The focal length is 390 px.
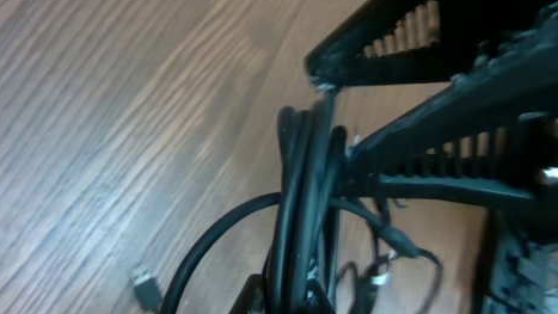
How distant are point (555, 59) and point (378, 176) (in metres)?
0.06

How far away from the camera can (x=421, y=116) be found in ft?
0.35

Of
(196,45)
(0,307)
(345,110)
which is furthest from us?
(345,110)

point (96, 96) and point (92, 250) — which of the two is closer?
point (92, 250)

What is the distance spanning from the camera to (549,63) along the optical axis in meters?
0.09

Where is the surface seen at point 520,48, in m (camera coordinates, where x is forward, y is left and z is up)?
(0.093, -0.060, 0.027)

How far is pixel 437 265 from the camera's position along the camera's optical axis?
0.38 m

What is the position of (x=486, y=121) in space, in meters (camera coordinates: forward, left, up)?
(0.100, -0.055, 0.009)

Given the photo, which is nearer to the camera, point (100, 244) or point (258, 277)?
point (258, 277)

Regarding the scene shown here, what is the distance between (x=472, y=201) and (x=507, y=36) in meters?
0.08

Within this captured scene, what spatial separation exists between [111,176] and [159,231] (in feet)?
0.18

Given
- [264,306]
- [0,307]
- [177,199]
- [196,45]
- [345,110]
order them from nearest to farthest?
[264,306] → [0,307] → [177,199] → [196,45] → [345,110]

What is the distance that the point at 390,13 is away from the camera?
144 mm

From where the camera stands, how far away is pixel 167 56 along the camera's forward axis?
1.136 feet

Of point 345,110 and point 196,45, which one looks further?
point 345,110

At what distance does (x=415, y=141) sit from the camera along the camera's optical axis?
4.34 inches

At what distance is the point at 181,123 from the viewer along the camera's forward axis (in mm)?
332

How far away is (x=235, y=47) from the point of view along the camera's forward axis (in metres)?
0.38

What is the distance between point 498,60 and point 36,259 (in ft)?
0.96

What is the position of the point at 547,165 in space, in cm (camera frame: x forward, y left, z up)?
(11.2, -8.0, -0.2)

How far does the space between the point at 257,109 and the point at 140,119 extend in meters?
0.10

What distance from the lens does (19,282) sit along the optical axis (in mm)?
258

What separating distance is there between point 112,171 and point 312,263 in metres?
0.25
